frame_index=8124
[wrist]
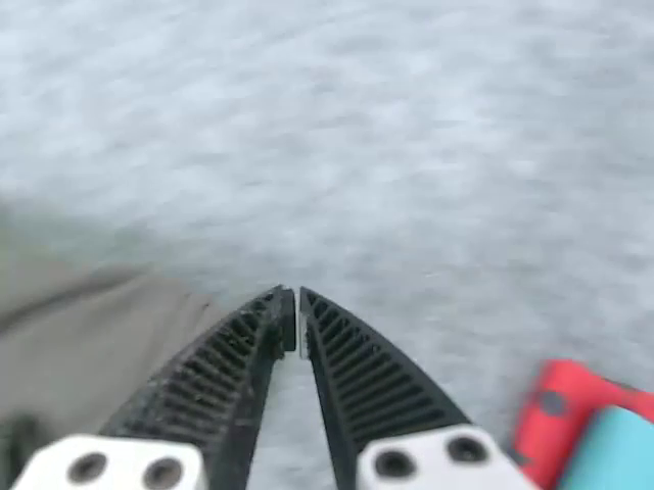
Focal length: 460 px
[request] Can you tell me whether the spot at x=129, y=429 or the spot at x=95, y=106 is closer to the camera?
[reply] spot at x=129, y=429
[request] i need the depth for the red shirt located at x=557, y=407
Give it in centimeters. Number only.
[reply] 16.8
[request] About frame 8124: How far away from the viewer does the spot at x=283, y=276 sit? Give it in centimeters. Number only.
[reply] 16.0
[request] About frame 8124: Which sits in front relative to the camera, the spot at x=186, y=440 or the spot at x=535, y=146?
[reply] spot at x=186, y=440
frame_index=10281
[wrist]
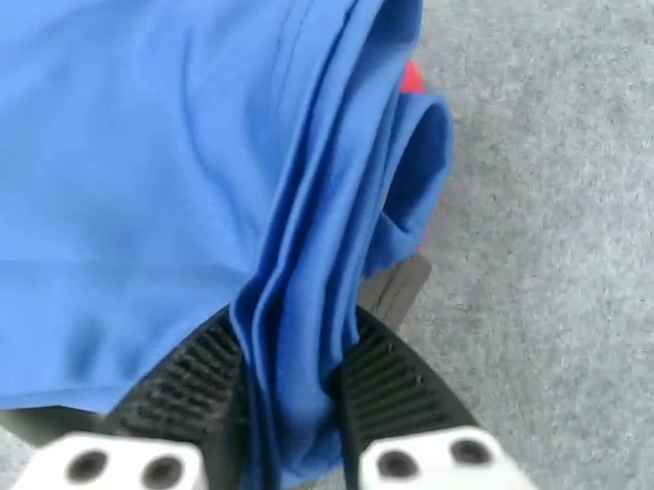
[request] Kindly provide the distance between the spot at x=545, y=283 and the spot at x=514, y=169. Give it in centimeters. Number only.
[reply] 6.1
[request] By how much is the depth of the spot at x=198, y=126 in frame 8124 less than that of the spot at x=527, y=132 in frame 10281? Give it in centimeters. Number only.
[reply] 8.5
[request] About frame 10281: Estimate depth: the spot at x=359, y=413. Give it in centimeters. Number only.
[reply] 8.9
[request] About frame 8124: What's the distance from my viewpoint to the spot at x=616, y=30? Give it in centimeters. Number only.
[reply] 16.8
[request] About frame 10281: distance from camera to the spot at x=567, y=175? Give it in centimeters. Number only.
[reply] 24.0
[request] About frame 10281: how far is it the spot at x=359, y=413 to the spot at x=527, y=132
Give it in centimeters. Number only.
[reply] 19.9
